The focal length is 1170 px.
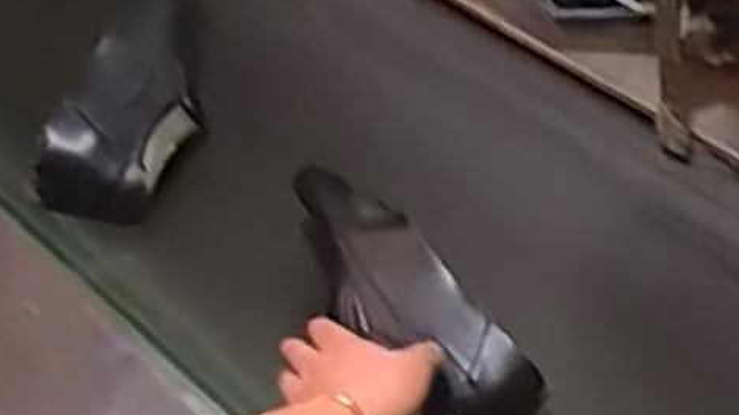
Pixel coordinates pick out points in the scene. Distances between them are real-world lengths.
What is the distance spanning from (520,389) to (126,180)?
37.2 centimetres

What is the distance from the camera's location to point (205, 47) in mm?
1079

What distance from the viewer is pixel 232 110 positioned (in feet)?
3.403

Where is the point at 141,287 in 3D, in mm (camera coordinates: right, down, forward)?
(-195, 69, 1041)

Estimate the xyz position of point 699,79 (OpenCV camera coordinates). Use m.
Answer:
(0.310, -0.121, 1.080)

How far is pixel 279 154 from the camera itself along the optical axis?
1018 mm

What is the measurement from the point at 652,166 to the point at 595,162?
51mm

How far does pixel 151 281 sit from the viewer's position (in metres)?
1.039

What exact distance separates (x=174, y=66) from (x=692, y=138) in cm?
44.5

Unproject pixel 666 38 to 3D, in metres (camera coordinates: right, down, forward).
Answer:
(0.244, -0.139, 0.946)

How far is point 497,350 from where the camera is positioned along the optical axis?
782mm

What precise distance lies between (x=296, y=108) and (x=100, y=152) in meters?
0.181

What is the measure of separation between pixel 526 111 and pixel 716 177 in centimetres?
19.4

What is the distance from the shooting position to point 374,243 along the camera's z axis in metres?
0.844

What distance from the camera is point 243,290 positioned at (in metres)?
1.032

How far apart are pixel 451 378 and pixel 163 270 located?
1.156ft

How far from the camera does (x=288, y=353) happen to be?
768mm

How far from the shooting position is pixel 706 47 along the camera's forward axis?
3.467 ft
